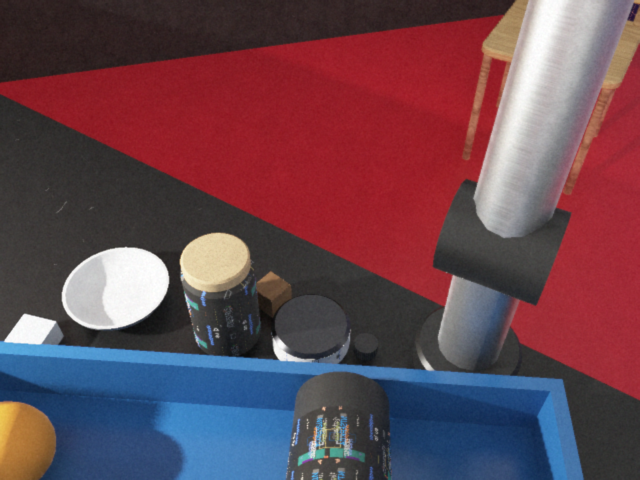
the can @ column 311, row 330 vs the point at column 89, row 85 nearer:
the can @ column 311, row 330
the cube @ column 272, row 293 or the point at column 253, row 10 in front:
the cube @ column 272, row 293
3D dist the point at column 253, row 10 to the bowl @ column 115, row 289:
228 cm
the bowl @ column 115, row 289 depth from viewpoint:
75 cm
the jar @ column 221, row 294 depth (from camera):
61 cm
